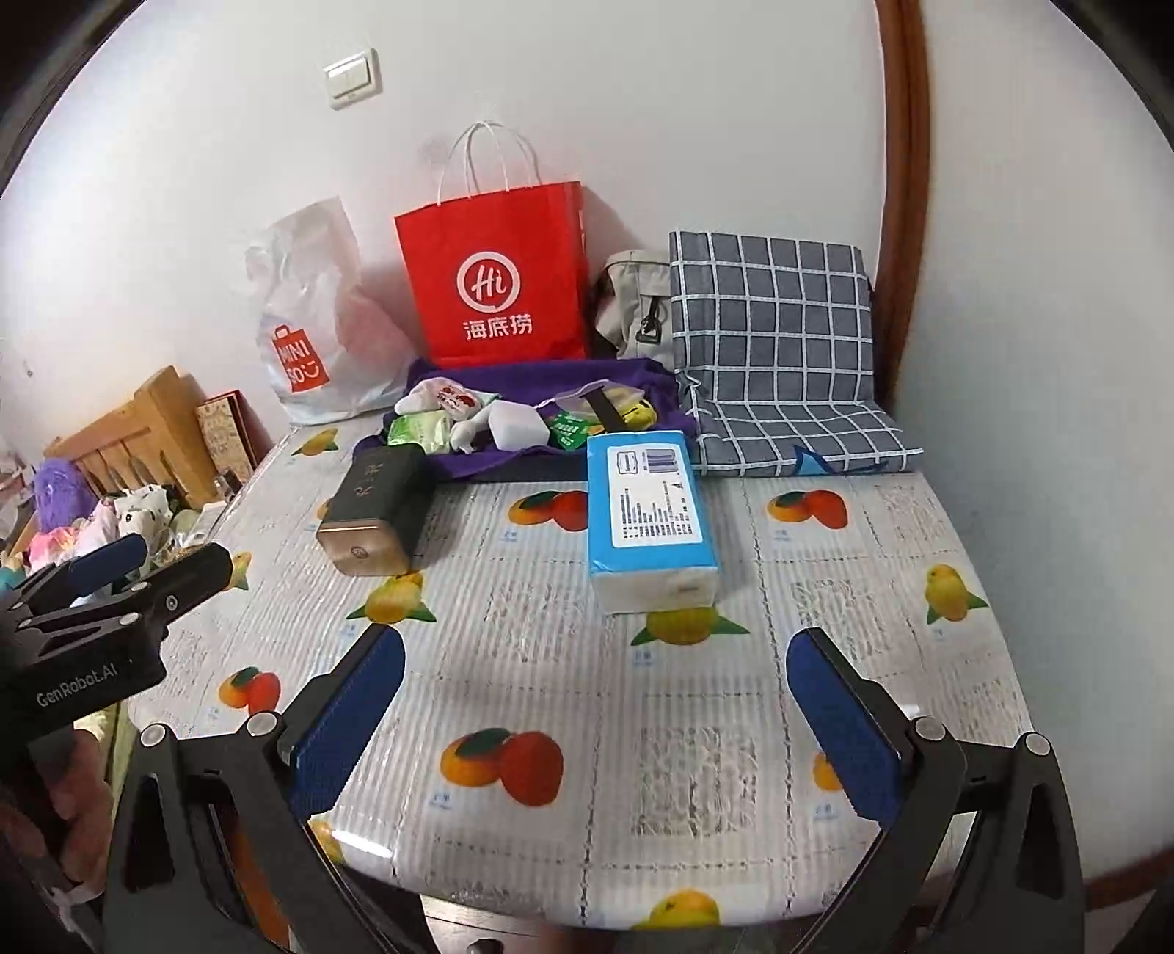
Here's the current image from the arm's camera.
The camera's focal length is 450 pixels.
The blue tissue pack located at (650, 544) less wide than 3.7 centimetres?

No

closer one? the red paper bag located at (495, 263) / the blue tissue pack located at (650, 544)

The blue tissue pack

